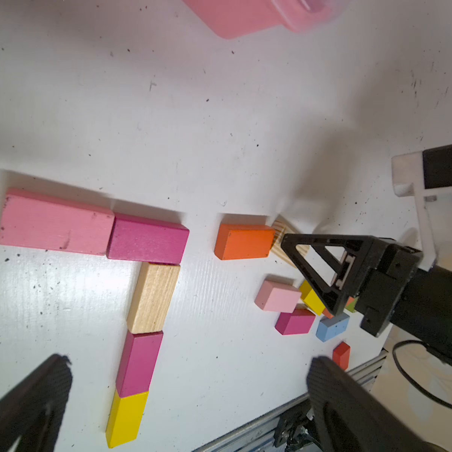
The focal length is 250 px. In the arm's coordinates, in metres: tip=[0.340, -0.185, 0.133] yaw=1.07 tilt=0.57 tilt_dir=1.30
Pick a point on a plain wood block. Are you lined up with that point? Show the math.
Plain wood block: at (155, 281)
Where the gripper would land: (114, 257)
Gap right in the image ≈ 0.031 m
Gap up in the image ≈ -0.029 m
Image right, in the arm's axes = (cos(yaw), sin(yaw)) = (cos(1.07), sin(1.07)) = (0.480, 0.877)
Image up, in the arm's axes = (-sin(yaw), cos(yaw)) = (-0.877, 0.480)
Move = gap right × image right + gap up × image up = 0.031 × (0.480, 0.877) + (-0.029) × (-0.877, 0.480) = (0.040, 0.013) m
New position = tip + move = (0.340, -0.185) + (0.040, 0.013) = (0.380, -0.172) m
Length of the move = √(0.040² + 0.013²) = 0.042 m
Lined up (within 0.02 m)? 0.042 ≥ 0.02, so no
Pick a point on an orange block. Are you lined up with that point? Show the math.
Orange block: at (243, 240)
Where the gripper would land: (114, 257)
Gap right in the image ≈ 0.118 m
Gap up in the image ≈ -0.013 m (measured in the arm's xy plane; from this camera angle, the point appears above the landing spot)
Image right, in the arm's axes = (cos(yaw), sin(yaw)) = (cos(1.07), sin(1.07)) = (0.480, 0.877)
Image up, in the arm's axes = (-sin(yaw), cos(yaw)) = (-0.877, 0.480)
Move = gap right × image right + gap up × image up = 0.118 × (0.480, 0.877) + (-0.013) × (-0.877, 0.480) = (0.068, 0.097) m
New position = tip + move = (0.340, -0.185) + (0.068, 0.097) = (0.408, -0.088) m
Length of the move = √(0.068² + 0.097²) = 0.118 m
Lined up (within 0.02 m)? 0.118 ≥ 0.02, so no
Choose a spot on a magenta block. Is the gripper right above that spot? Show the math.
Magenta block: at (148, 240)
Where the gripper would land: (114, 257)
Gap right in the image ≈ 0.025 m
Gap up in the image ≈ 0.006 m
Image right, in the arm's axes = (cos(yaw), sin(yaw)) = (cos(1.07), sin(1.07)) = (0.480, 0.877)
Image up, in the arm's axes = (-sin(yaw), cos(yaw)) = (-0.877, 0.480)
Move = gap right × image right + gap up × image up = 0.025 × (0.480, 0.877) + 0.006 × (-0.877, 0.480) = (0.007, 0.025) m
New position = tip + move = (0.340, -0.185) + (0.007, 0.025) = (0.347, -0.160) m
Length of the move = √(0.007² + 0.025²) = 0.026 m
Lined up (within 0.02 m)? 0.026 ≥ 0.02, so no
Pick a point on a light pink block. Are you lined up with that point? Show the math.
Light pink block: at (278, 297)
Where the gripper would land: (114, 257)
Gap right in the image ≈ 0.181 m
Gap up in the image ≈ -0.095 m
Image right, in the arm's axes = (cos(yaw), sin(yaw)) = (cos(1.07), sin(1.07)) = (0.480, 0.877)
Image up, in the arm's axes = (-sin(yaw), cos(yaw)) = (-0.877, 0.480)
Move = gap right × image right + gap up × image up = 0.181 × (0.480, 0.877) + (-0.095) × (-0.877, 0.480) = (0.170, 0.113) m
New position = tip + move = (0.340, -0.185) + (0.170, 0.113) = (0.510, -0.072) m
Length of the move = √(0.170² + 0.113²) = 0.204 m
Lined up (within 0.02 m)? 0.204 ≥ 0.02, so no
